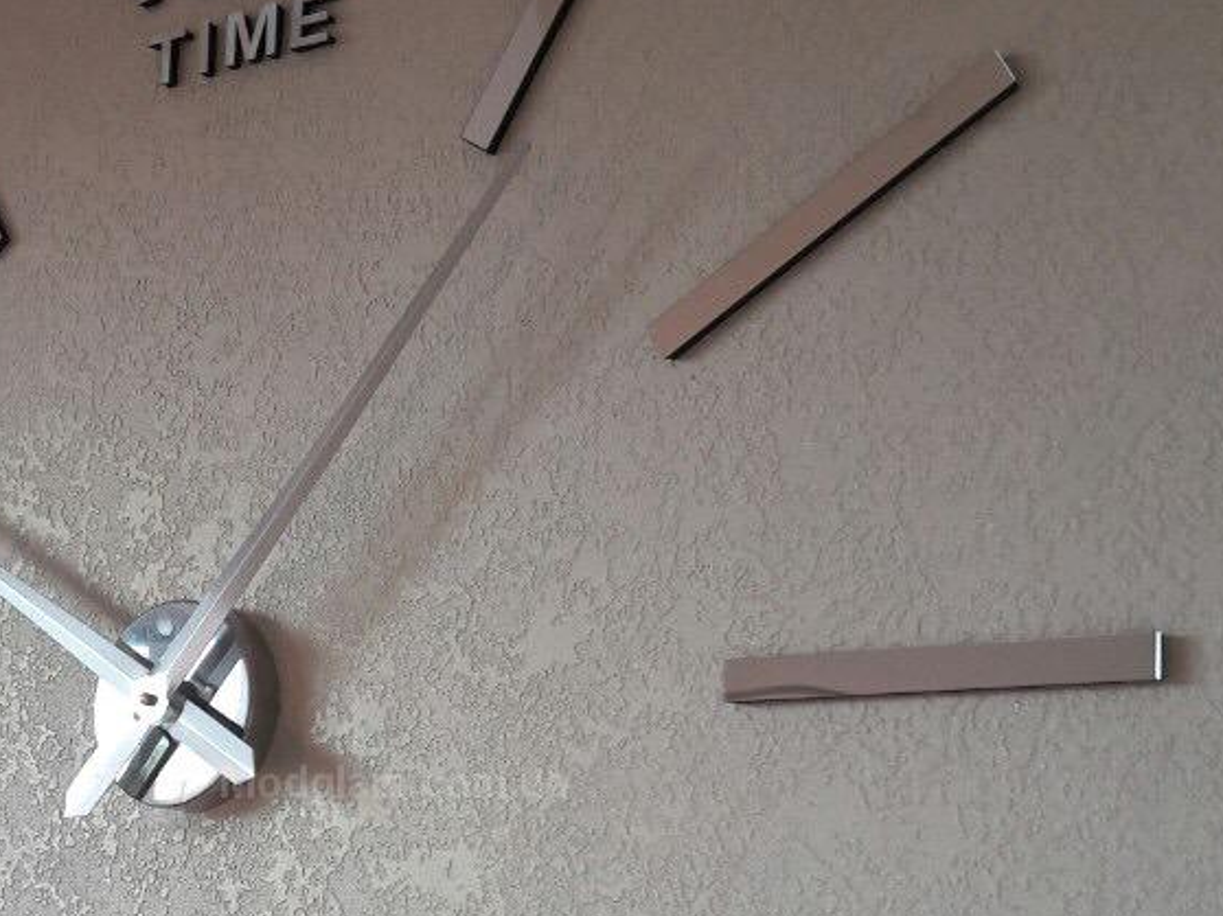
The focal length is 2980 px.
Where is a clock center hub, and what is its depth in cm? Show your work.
Location: (209, 684)
Edge pixels: (139, 803), (237, 614)
Size in the image = √((237 - 139)² + (803 - 614)²) = 213 px
Physical size ≈ 10.2 cm
Distance = focal length × physical size / size in the image = 2980 × 10.2 / 213 = 142.7 cm
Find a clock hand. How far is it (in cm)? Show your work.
Location: (283, 513)
Edge pixels: (82, 809), (518, 147)
Size in the image = √((518 - 82)² + (809 - 147)²) = 793 px
Physical size ≈ 37.4 cm
Distance = focal length × physical size / size in the image = 2980 × 37.4 / 793 = 140.5 cm
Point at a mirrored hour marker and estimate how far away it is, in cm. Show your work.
Location: (945, 669)
Edge pixels: (726, 682), (1158, 658)
Size in the image = √((1158 - 726)² + (682 - 658)²) = 433 px
Physical size ≈ 18.0 cm
Distance = focal length × physical size / size in the image = 2980 × 18.0 / 433 = 123.9 cm
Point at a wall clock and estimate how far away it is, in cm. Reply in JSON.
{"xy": [213, 654], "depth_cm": 143.9}
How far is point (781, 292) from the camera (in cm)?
131.1
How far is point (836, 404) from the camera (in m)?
1.291
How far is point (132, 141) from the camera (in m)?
1.523
